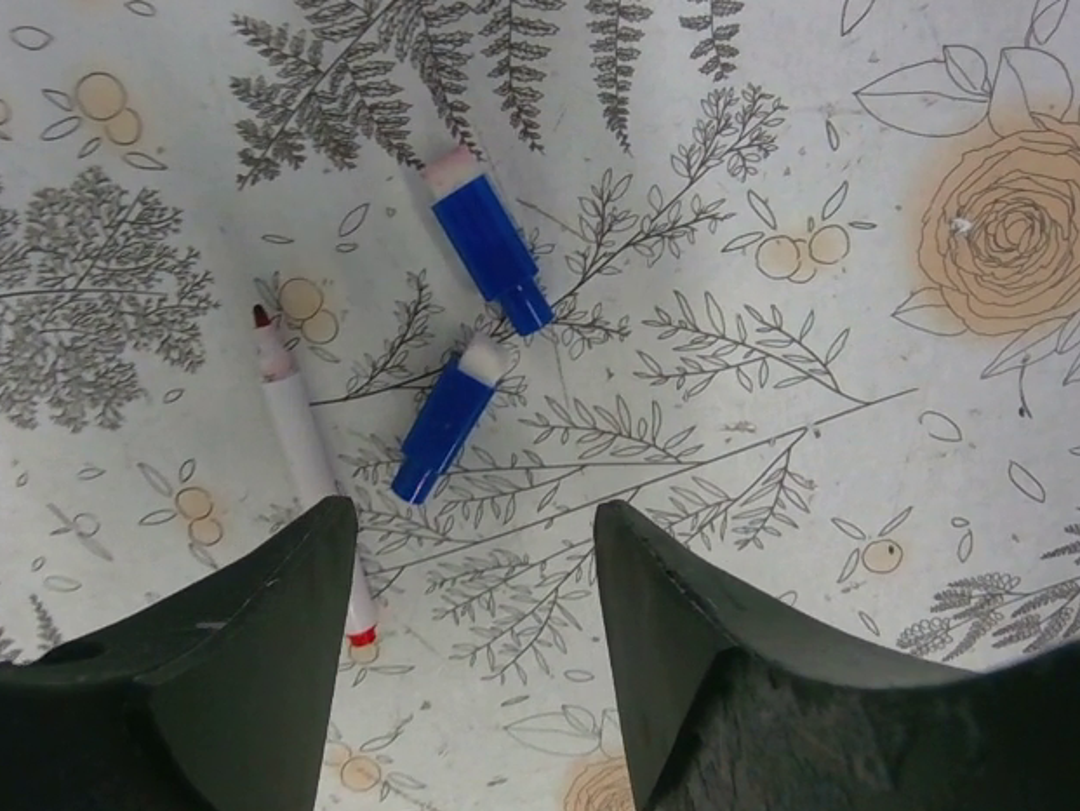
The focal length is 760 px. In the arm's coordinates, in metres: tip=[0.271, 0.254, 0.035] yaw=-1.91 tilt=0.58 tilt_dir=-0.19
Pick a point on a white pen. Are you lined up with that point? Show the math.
White pen: at (284, 387)
Spot straight below the gripper: (488, 463)
Offset right in the image: about -0.045 m
Offset up in the image: about 0.020 m
Image right, in the arm's axes = (cos(yaw), sin(yaw)) = (cos(-1.91), sin(-1.91)) = (-0.333, -0.943)
Image up, in the arm's axes = (-sin(yaw), cos(yaw)) = (0.943, -0.333)
Move = offset right * image right + offset up * image up = -0.045 * (-0.333, -0.943) + 0.020 * (0.943, -0.333) = (0.034, 0.036) m
New position = tip + move = (0.271, 0.254) + (0.034, 0.036) = (0.305, 0.290) m
Length of the move = sqrt(0.034^2 + 0.036^2) = 0.050 m
Lined up (within 0.02 m)? 0.050 >= 0.02, so no
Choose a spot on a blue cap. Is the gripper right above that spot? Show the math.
Blue cap: at (473, 218)
Spot straight below the gripper: (488, 463)
Offset right in the image: about -0.001 m
Offset up in the image: about 0.057 m
Image right, in the arm's axes = (cos(yaw), sin(yaw)) = (cos(-1.91), sin(-1.91)) = (-0.333, -0.943)
Image up, in the arm's axes = (-sin(yaw), cos(yaw)) = (0.943, -0.333)
Move = offset right * image right + offset up * image up = -0.001 * (-0.333, -0.943) + 0.057 * (0.943, -0.333) = (0.054, -0.018) m
New position = tip + move = (0.271, 0.254) + (0.054, -0.018) = (0.325, 0.236) m
Length of the move = sqrt(0.054^2 + (-0.018)^2) = 0.057 m
Lined up (within 0.02 m)? 0.057 >= 0.02, so no
